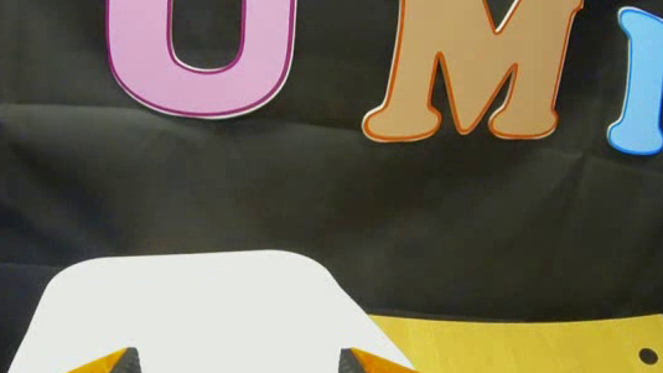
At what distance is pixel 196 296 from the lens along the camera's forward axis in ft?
0.734

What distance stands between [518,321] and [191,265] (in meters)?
0.700

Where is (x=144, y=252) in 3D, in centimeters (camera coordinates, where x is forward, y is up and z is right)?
(59.3, -12.9, -30.8)

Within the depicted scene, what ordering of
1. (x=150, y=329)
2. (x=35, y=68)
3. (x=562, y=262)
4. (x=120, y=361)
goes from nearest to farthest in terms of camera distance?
(x=120, y=361), (x=150, y=329), (x=35, y=68), (x=562, y=262)

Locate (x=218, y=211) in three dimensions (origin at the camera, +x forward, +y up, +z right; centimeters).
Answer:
(57.2, -4.4, -16.9)

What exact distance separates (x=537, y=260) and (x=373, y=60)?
487 mm

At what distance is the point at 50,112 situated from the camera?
47.1 cm

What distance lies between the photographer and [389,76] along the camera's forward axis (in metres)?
0.480

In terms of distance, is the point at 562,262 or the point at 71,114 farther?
the point at 562,262

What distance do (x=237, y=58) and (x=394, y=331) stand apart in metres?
0.512

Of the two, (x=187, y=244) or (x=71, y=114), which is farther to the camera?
(x=187, y=244)

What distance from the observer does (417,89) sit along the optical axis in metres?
0.491

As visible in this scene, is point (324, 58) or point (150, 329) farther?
point (324, 58)

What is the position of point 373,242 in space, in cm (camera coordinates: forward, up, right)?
(60.9, -9.9, 6.8)

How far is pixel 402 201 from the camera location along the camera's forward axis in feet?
1.894

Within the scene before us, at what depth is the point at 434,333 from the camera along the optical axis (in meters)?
0.577

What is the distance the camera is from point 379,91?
49.3cm

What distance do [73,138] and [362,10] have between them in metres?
0.466

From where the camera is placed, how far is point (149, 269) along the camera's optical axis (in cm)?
24.0

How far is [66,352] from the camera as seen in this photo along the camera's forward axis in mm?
147

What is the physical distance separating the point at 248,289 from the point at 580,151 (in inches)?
22.80

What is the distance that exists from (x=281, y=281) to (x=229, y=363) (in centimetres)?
9.1

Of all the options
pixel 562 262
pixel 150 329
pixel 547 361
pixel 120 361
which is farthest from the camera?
pixel 562 262
